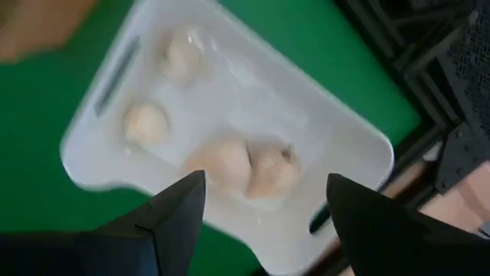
[INFO] the whitish garlic bulb at pixel (274, 161) offset left or right of the jaws: Right: 1.6 centimetres
[INFO] the whitish garlic bulb at pixel (274, 161) forward offset from the jaw tips along the gripper's axis: 10.7 centimetres
